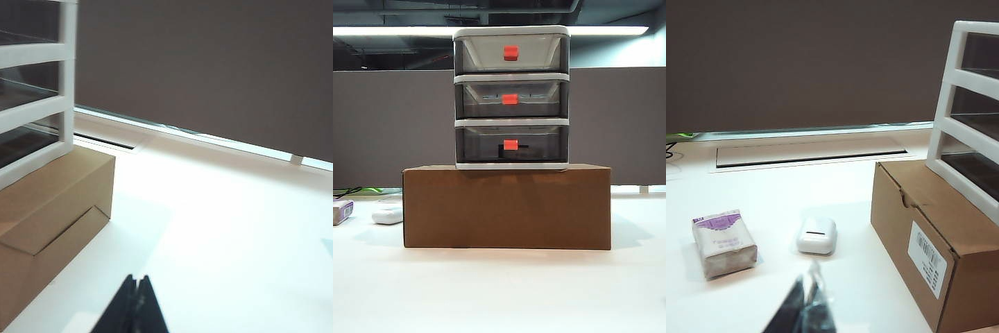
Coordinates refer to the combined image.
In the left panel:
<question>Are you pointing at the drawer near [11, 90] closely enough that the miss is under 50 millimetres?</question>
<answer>Nope.</answer>
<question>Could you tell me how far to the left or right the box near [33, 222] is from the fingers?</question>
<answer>Looks like 99 millimetres left.</answer>
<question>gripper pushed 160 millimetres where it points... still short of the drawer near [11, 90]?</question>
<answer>Yep.</answer>
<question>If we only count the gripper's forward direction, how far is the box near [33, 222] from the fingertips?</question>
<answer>124 millimetres ahead.</answer>
